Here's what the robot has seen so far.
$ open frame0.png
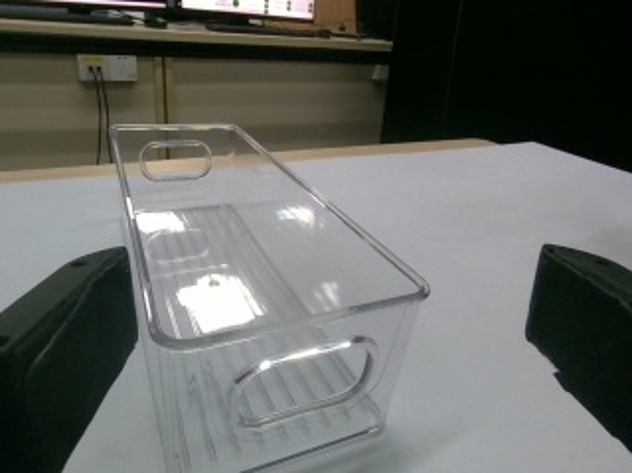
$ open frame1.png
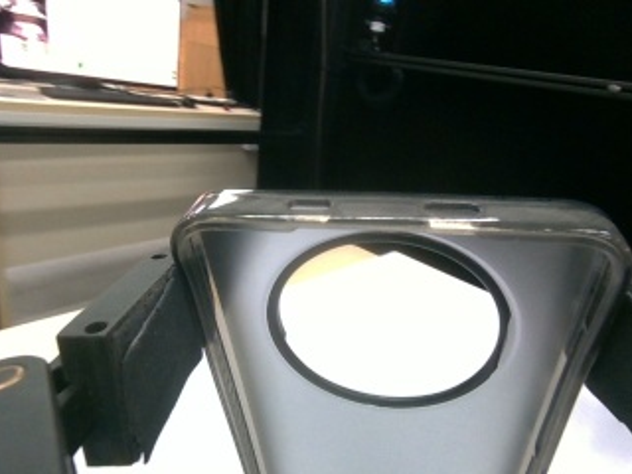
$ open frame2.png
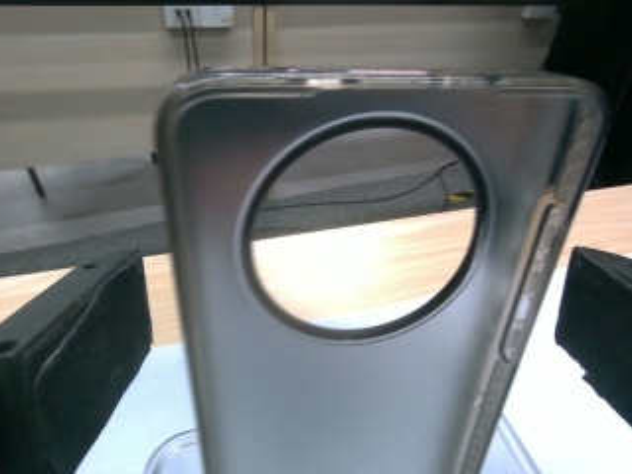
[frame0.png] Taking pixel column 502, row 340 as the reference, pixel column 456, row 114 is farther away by 136.9 cm.
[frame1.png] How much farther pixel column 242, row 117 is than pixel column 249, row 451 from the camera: 172.3 cm.
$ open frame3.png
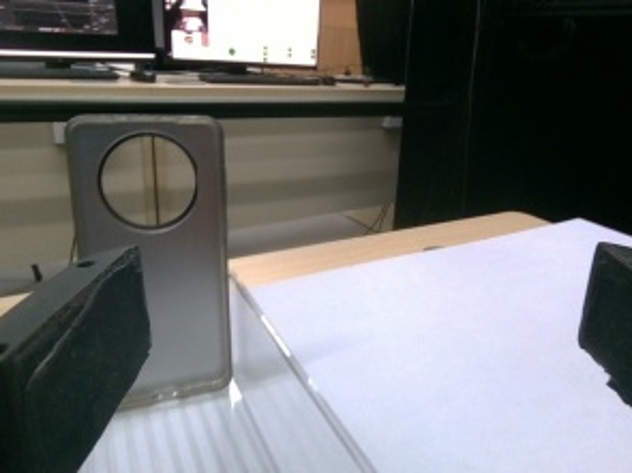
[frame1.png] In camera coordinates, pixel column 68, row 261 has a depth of 161.4 cm.
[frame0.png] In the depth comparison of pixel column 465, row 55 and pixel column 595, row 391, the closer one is pixel column 595, row 391.
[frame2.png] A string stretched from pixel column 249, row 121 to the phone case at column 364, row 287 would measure 22.1 cm.
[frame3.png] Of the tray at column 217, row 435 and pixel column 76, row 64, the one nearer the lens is the tray at column 217, row 435.
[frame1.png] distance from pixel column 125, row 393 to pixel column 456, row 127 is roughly 144.2 cm
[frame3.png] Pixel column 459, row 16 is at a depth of 139.6 cm.
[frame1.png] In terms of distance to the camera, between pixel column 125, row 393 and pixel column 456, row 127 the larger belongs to pixel column 456, row 127.
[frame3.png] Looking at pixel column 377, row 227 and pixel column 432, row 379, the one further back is pixel column 377, row 227.
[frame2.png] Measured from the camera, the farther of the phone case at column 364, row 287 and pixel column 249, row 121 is the phone case at column 364, row 287.
